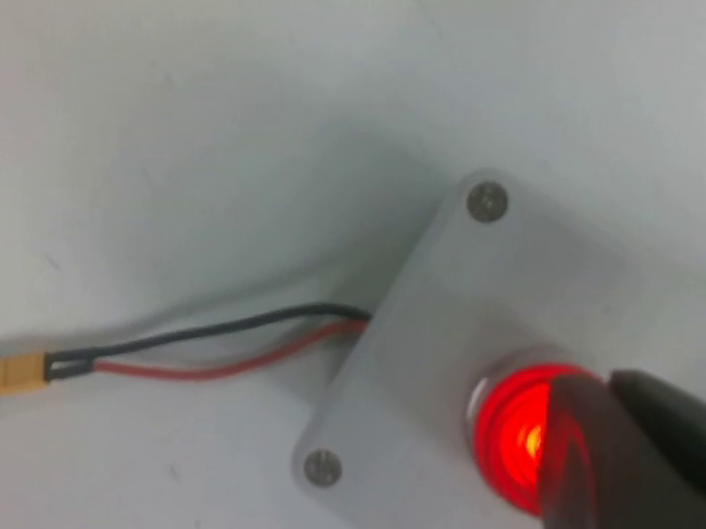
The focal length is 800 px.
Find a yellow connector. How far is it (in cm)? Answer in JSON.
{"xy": [20, 373], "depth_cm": 23.4}
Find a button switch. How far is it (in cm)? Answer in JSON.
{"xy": [513, 439], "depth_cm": 13.6}
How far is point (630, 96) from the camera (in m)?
0.21
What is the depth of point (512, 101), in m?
0.22
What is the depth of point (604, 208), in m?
0.21
